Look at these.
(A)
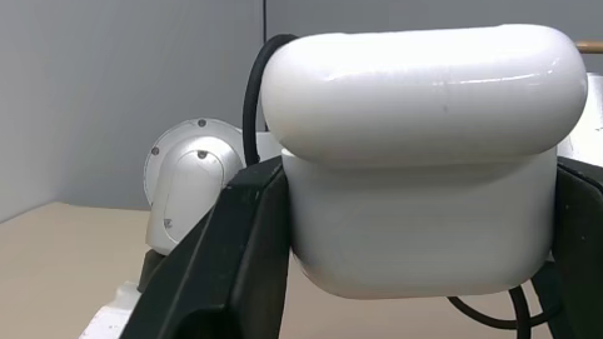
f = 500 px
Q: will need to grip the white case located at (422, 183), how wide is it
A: 4.7 centimeters or so.
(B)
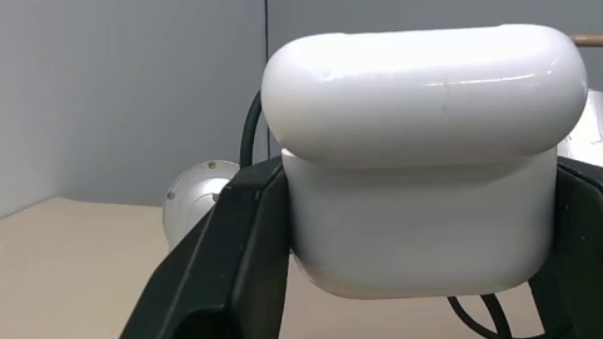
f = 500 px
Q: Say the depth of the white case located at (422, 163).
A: Roughly 7.8 centimeters.
